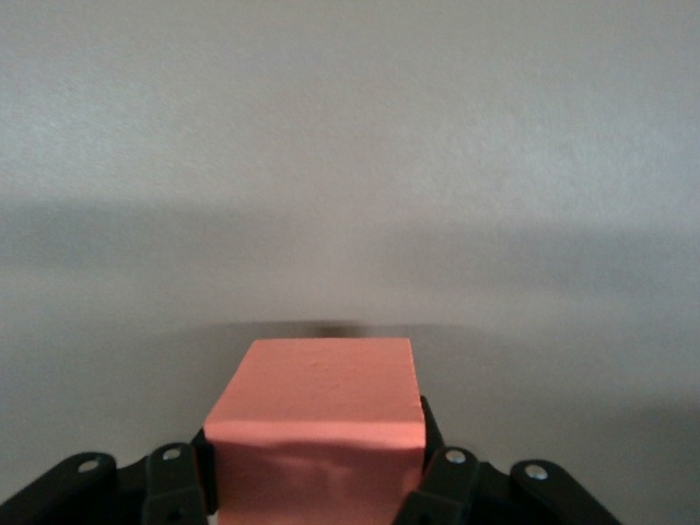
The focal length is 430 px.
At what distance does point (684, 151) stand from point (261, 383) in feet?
0.713

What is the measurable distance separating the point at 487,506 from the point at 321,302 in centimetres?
12.1

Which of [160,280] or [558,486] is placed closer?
[558,486]

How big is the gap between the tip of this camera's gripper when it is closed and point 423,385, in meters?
0.069

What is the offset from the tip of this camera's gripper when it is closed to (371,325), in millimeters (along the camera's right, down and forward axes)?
(19, -34, 45)

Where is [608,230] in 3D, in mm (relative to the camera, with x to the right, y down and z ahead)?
(124, -18, 205)

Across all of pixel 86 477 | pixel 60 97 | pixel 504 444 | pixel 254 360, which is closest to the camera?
pixel 86 477

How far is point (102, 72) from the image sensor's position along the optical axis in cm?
18.6

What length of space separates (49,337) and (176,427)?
7.5 cm

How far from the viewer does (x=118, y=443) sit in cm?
21.5

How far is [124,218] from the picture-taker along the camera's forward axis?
0.646 ft

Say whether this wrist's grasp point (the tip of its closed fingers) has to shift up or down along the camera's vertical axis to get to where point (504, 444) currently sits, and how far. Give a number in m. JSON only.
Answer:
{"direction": "down", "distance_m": 0.031}

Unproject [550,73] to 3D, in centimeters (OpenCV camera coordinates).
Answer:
(9.0, -8.8, 19.2)

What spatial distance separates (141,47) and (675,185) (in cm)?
25.5

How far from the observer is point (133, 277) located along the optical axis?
20.1cm

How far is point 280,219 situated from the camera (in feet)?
0.653

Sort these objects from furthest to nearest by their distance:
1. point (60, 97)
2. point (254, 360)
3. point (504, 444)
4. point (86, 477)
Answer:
point (504, 444) → point (60, 97) → point (254, 360) → point (86, 477)

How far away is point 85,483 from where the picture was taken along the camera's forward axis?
97mm

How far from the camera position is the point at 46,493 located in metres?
0.094

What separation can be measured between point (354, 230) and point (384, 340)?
0.198 ft

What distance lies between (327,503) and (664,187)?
20.7cm

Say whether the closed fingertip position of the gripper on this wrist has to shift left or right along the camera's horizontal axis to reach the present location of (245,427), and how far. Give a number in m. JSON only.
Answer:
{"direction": "left", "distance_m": 0.019}

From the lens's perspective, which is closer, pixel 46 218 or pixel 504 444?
pixel 46 218

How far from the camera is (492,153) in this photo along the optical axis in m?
0.197

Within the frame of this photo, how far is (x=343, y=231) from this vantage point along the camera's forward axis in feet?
0.659

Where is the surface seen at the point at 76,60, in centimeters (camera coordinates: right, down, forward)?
(-12.2, -9.1, 18.5)

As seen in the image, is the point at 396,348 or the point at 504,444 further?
the point at 504,444
